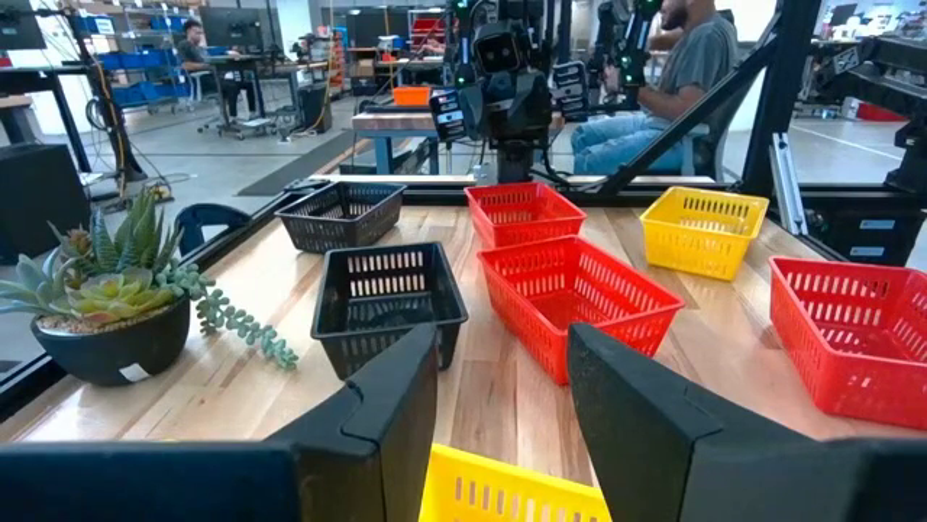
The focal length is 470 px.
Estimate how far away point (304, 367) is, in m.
0.378
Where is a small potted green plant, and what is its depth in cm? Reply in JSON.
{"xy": [107, 295], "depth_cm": 33.7}
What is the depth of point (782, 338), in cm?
39.1
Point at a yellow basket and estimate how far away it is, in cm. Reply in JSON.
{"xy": [703, 244], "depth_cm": 48.9}
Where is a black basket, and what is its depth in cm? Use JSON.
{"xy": [316, 225], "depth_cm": 56.0}
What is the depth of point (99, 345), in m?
0.328
